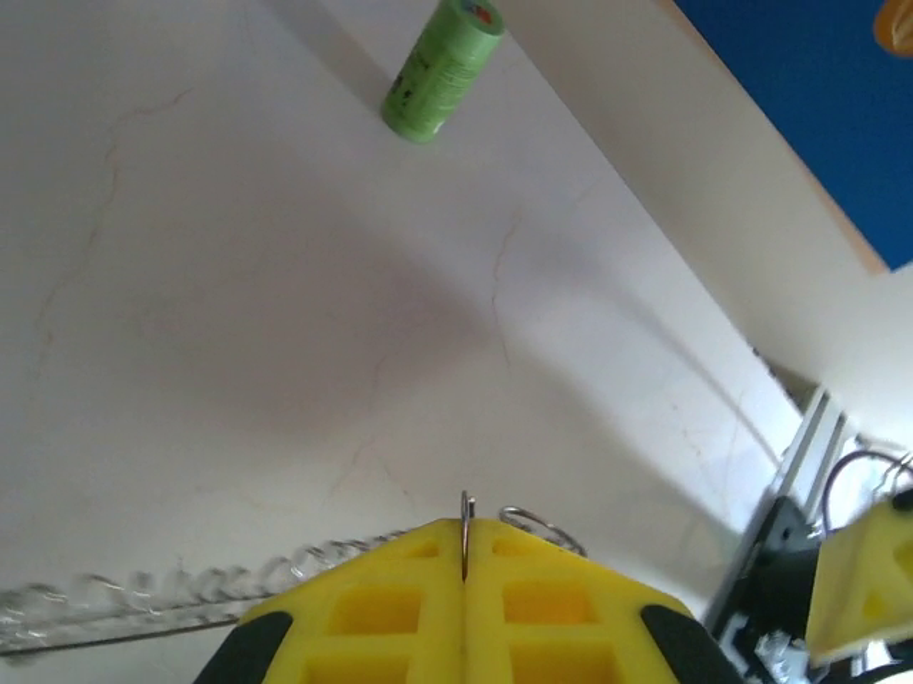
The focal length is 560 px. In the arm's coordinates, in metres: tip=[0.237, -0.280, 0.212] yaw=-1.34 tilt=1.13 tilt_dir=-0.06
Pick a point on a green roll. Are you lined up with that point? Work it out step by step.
Green roll: at (442, 54)
Where the gripper would land, going straight down: (223, 651)
Offset right in the image ≈ 0.049 m
Offset up in the image ≈ 0.365 m
Image right, in the arm's axes = (cos(yaw), sin(yaw)) = (cos(-1.34), sin(-1.34)) = (0.229, -0.973)
Image up, in the arm's axes = (-sin(yaw), cos(yaw)) = (0.973, 0.229)
Move = offset right * image right + offset up * image up = 0.049 * (0.229, -0.973) + 0.365 * (0.973, 0.229) = (0.366, 0.036) m
Target = tip + move = (0.237, -0.280) + (0.366, 0.036) = (0.603, -0.244) m
Length of the move = sqrt(0.366^2 + 0.036^2) = 0.368 m
Lined up (within 0.02 m)? 0.368 >= 0.02, so no
